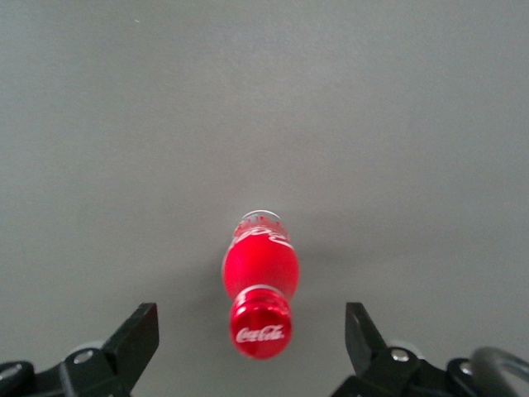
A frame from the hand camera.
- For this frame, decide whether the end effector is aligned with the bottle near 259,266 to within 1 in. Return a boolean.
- True
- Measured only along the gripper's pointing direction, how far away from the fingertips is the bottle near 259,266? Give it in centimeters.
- Roughly 2.5 cm
